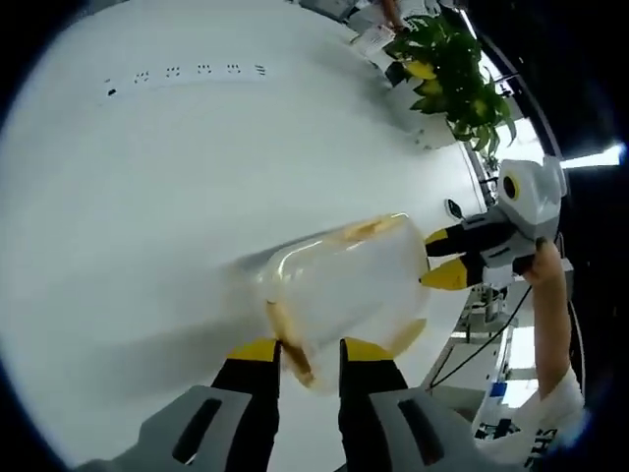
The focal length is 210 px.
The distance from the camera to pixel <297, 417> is 17 centimeters.
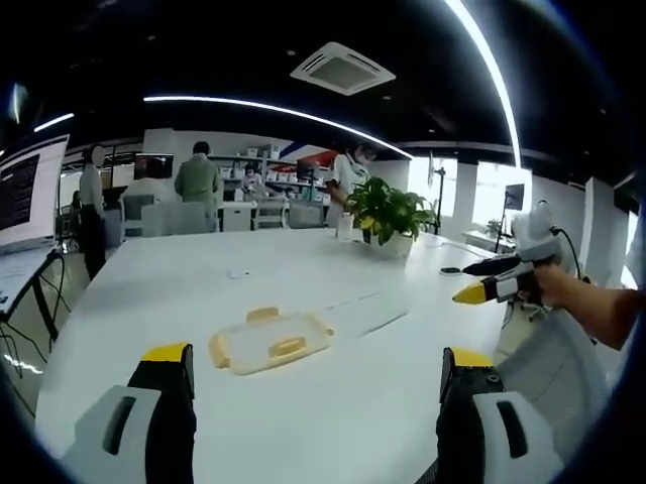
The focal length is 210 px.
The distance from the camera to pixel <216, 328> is 33 centimeters.
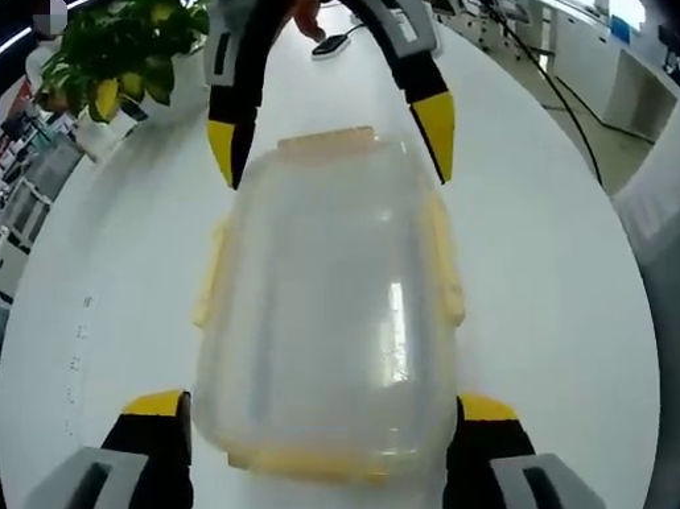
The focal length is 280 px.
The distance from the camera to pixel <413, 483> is 12 centimeters.
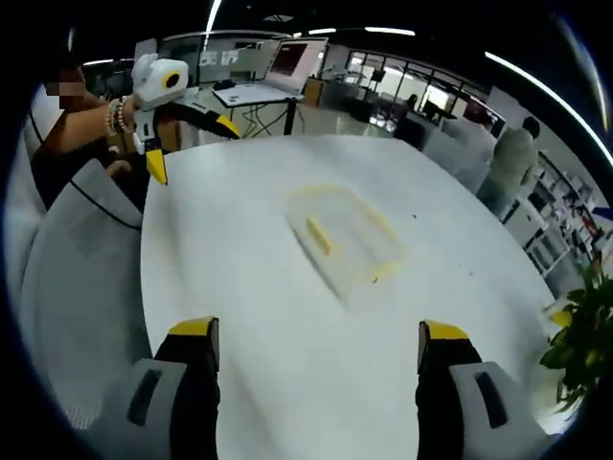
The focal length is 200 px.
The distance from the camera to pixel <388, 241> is 39 centimeters.
